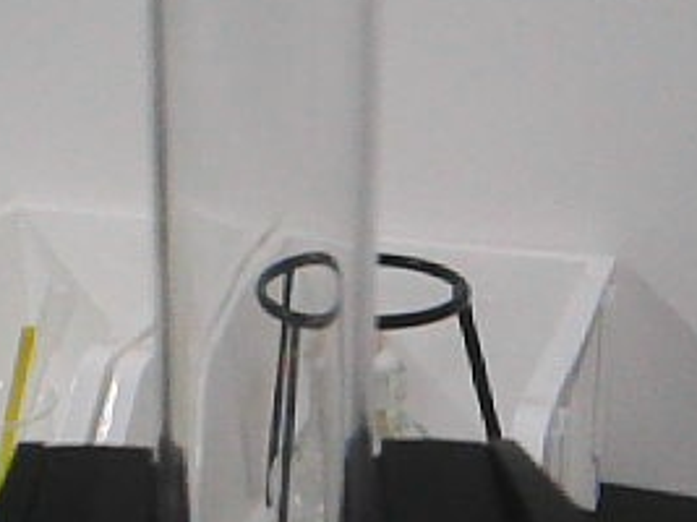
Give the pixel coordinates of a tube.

x=262, y=126

